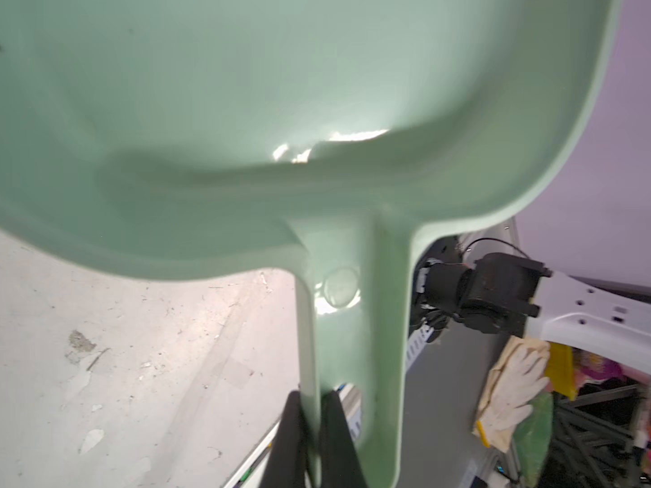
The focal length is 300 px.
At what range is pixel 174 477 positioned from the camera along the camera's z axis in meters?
0.263

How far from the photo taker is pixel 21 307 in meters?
0.191

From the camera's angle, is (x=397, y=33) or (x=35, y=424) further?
(x=35, y=424)

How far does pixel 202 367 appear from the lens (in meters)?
0.270

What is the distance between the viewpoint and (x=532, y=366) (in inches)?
26.21

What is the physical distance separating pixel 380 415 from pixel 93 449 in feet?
0.823

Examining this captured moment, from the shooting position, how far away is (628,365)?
302 mm

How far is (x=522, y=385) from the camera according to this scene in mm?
664

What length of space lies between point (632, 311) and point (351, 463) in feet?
1.224

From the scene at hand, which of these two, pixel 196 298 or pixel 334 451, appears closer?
pixel 334 451

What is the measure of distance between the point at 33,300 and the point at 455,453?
26.84 inches

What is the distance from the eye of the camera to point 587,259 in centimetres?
62.5

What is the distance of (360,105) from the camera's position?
70mm

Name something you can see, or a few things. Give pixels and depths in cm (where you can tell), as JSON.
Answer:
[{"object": "green dustpan", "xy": [246, 111]}, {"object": "table", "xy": [30, 368], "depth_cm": 19.7}]

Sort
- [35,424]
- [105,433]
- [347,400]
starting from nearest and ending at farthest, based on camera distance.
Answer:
[347,400] → [35,424] → [105,433]

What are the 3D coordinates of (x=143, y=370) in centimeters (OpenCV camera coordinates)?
(-14.6, 9.4, 24.0)

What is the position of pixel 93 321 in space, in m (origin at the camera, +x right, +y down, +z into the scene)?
(-0.169, 0.053, 0.216)
